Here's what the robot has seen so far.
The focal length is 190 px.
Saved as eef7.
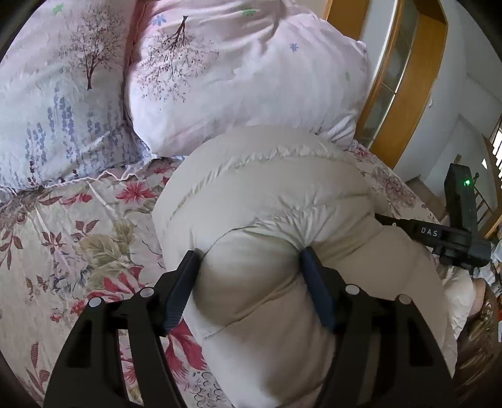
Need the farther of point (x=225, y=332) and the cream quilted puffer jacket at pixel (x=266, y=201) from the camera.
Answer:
cream quilted puffer jacket at pixel (x=266, y=201)
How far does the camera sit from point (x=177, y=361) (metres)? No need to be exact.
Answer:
0.11
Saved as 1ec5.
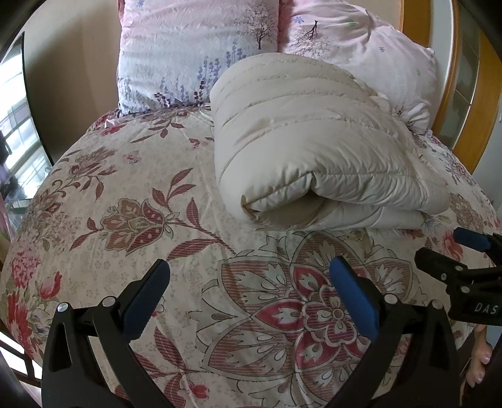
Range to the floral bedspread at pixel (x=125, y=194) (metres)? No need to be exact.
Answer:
0.19
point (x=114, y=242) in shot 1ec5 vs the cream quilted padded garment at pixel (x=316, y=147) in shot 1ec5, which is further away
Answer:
point (x=114, y=242) in shot 1ec5
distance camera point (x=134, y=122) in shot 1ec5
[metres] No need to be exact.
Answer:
0.34
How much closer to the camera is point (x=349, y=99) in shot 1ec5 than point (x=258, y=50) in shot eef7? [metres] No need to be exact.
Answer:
0.09
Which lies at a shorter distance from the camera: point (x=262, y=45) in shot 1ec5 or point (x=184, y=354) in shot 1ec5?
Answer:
point (x=184, y=354) in shot 1ec5
